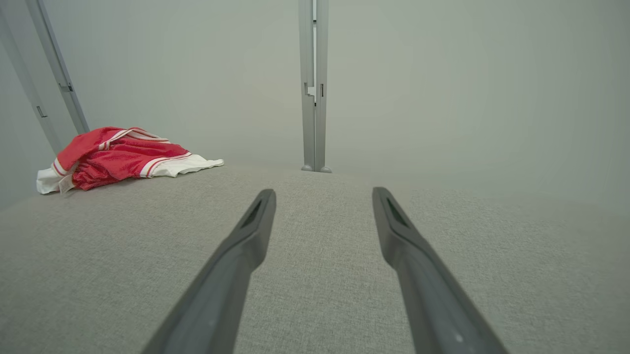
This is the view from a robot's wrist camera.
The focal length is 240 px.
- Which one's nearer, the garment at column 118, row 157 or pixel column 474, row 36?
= garment at column 118, row 157
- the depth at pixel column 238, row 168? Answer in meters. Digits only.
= 0.494
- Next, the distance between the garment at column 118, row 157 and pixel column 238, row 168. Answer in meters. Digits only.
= 0.212
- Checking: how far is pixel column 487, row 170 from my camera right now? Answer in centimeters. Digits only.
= 68.1
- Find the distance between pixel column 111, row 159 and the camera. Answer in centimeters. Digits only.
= 42.1
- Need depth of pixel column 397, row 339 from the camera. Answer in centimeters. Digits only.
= 19.6
